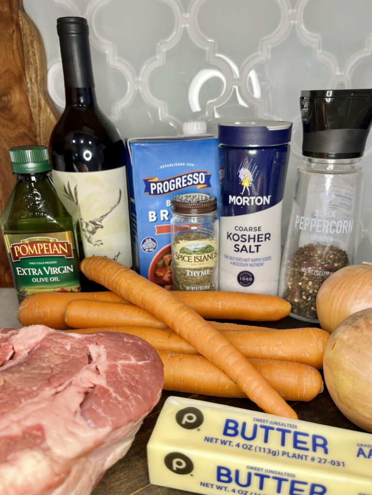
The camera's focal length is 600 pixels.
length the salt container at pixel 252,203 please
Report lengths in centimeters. 16.2 centimetres
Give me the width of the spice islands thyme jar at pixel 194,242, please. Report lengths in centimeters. 4.4 centimetres
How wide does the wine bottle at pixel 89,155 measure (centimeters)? 6.8 centimetres
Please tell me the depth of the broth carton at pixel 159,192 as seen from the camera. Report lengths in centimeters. 57.8 centimetres
